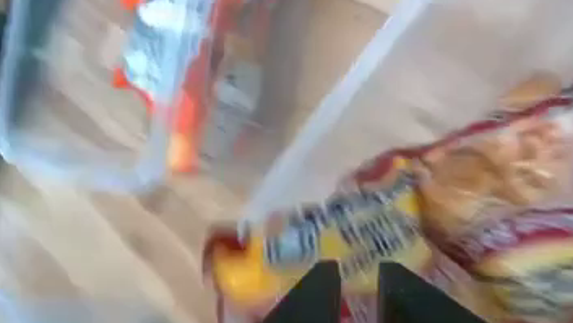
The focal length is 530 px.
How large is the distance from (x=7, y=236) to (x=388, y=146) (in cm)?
59.8

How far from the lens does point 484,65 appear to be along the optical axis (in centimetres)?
32.8

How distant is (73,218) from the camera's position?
2.089 ft

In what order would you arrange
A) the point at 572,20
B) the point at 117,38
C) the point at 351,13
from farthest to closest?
the point at 117,38 → the point at 351,13 → the point at 572,20

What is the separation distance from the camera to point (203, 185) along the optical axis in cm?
49.5

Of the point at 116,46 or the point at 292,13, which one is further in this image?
the point at 116,46

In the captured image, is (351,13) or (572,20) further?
(351,13)

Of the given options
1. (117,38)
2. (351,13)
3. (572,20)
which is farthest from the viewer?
(117,38)

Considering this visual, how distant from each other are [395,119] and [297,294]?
0.971 feet

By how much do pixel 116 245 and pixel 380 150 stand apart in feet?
1.127

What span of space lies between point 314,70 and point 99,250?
0.346 metres

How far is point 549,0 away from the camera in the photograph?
0.304 meters

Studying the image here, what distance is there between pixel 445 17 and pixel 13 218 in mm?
634

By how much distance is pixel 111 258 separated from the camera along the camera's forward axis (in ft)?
1.930

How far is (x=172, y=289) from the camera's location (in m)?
0.522

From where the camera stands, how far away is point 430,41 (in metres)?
0.352

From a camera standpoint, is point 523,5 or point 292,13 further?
point 292,13

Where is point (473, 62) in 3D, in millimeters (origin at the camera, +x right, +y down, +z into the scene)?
(118, -62, 333)

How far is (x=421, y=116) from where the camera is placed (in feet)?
1.165

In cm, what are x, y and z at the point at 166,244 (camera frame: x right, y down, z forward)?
(-12.0, 8.4, 52.9)

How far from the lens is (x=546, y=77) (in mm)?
302

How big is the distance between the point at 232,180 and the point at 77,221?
263mm

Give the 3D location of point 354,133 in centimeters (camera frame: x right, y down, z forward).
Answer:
(5.1, -2.0, 39.0)
